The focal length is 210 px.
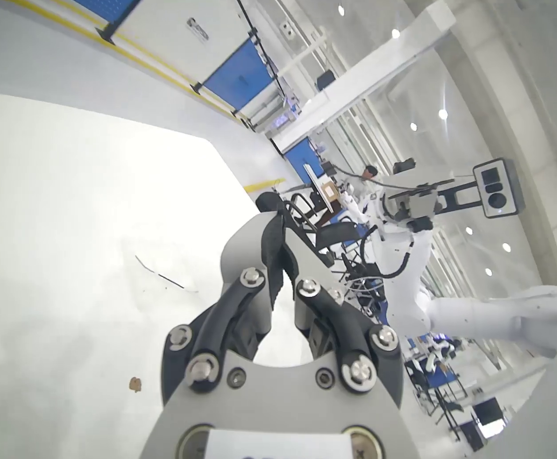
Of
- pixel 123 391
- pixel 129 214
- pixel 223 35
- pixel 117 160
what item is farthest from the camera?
pixel 223 35

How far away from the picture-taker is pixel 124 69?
170.7 centimetres

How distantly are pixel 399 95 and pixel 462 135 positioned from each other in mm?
1589

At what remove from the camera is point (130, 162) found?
33.4 cm

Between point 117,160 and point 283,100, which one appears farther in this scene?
point 283,100

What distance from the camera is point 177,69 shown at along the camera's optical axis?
2.557 meters

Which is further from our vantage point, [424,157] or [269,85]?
[424,157]

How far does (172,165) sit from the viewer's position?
434 mm

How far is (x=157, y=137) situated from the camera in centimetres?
43.9

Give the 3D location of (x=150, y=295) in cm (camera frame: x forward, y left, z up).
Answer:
(24.9, 15.3, -7.9)

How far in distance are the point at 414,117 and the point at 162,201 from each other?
18.633 ft

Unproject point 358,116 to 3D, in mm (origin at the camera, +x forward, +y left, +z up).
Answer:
(5029, -1944, 2731)

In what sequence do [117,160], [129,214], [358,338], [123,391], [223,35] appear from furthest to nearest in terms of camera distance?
[223,35]
[117,160]
[129,214]
[123,391]
[358,338]

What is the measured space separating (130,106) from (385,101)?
5178 mm

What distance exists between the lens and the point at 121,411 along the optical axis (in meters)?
0.167

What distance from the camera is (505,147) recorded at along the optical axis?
3.072m

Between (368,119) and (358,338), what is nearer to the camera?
(358,338)

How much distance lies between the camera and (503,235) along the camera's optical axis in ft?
12.423

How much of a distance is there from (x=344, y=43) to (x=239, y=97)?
96.98 inches

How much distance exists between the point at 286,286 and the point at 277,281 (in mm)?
480

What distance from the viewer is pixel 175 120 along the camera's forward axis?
6.817ft

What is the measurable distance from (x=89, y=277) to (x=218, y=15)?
3.071 metres

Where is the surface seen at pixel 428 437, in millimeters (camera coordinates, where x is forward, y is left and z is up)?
(3005, -2404, -3353)
